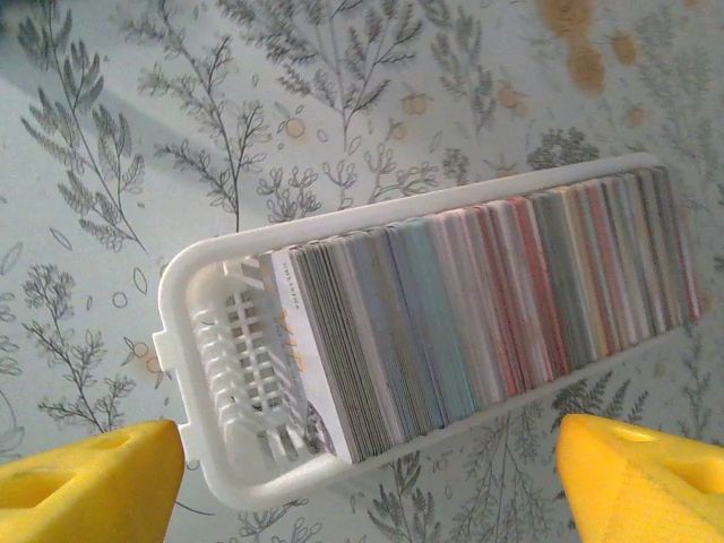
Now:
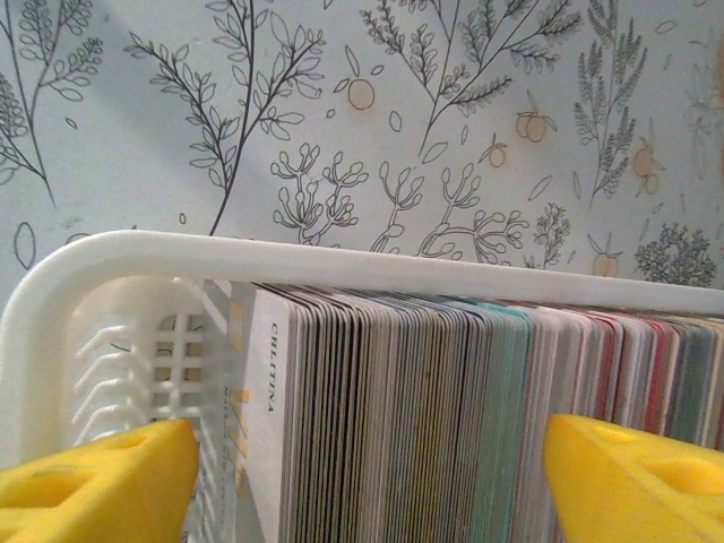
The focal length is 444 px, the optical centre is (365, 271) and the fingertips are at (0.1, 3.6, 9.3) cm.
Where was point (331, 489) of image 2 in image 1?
[342, 338]
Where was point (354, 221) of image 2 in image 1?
[319, 205]
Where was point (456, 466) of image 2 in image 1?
[409, 310]
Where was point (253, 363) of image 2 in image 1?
[282, 291]
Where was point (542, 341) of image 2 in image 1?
[435, 228]
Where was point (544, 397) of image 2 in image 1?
[450, 260]
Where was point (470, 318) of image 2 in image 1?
[386, 229]
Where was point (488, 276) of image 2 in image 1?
[397, 206]
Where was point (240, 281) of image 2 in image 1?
[261, 255]
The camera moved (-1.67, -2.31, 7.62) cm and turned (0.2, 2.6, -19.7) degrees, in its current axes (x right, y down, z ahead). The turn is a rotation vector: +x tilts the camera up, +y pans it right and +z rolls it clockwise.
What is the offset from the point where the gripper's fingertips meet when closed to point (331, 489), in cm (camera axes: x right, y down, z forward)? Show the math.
Match in image 1: (342, 338)
Lens distortion: small
Without the rotation = (342, 338) rotated by (-0.2, -2.6, 19.7) degrees = (300, 325)
Parallax in y = 325 - 489 = -164 px
Pixels from centre = 325 - 271 = 54 px
Depth = (focal length * move down - pixels from centre * move ahead) / parallax = (444 * (-2.31) - 54 * 7.62) / (-164) = (-1025.64 - 411.48) / (-164) = -1437.12 / (-164) = 8.8 cm
Right of the camera = (x - centre x) * depth / focal length = (331 - 365) * 8.8 / 444 = -0.7 cm
Down from the camera = (y - centre y) * depth / focal length = (489 - 271) * 8.8 / 444 = 4.3 cm
Offset = (right, down, depth) - fingertips = (-0.7, 4.3, 8.8) - (0.1, 3.6, 9.3) = (-0.8, 0.7, -0.5) cm
Between the fingers? yes
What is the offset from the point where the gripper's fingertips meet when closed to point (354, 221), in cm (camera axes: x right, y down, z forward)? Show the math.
Match in image 1: (319, 205)
Lens distortion: small
Without the rotation = (319, 205) rotated by (-0.2, -2.6, 19.7) degrees = (324, 191)
Parallax in x = 324 - 354 = -30 px
Pixels from centre = 324 - 365 = -41 px
Depth = (focal length * move right - pixels from centre * move ahead) / parallax = (444 * (-1.67) - (-41) * 7.62) / (-30) = (-741.48 - (-312.42)) / (-30) = -429.06 / (-30) = 14.3 cm
Right of the camera = (x - centre x) * depth / focal length = (354 - 365) * 14.3 / 444 = -0.4 cm
Down from the camera = (y - centre y) * depth / focal length = (221 - 271) * 14.3 / 444 = -1.6 cm
Offset = (right, down, depth) - fingertips = (-0.4, -1.6, 14.3) - (0.1, 3.6, 9.3) = (-0.5, -5.2, 5.0) cm
Between the fingers? no
